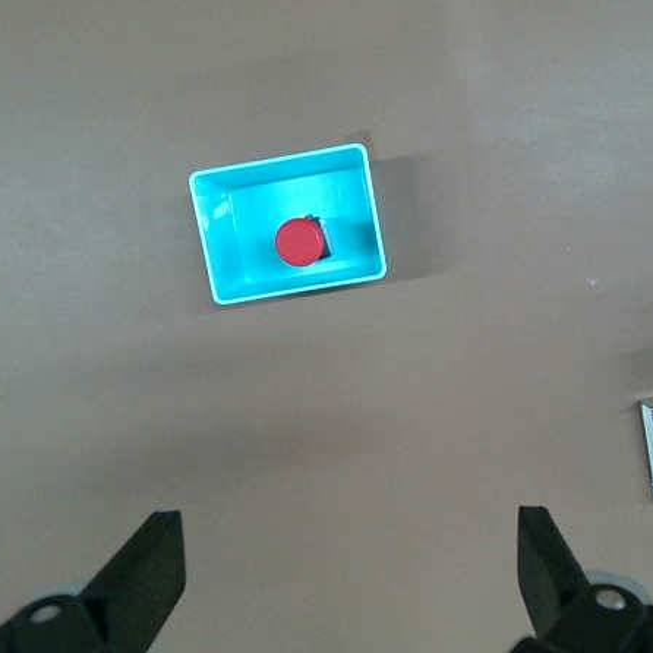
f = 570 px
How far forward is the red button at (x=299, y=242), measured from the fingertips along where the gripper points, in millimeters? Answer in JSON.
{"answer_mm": 294}
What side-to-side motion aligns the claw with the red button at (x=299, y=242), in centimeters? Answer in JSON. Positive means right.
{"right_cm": -6.2}
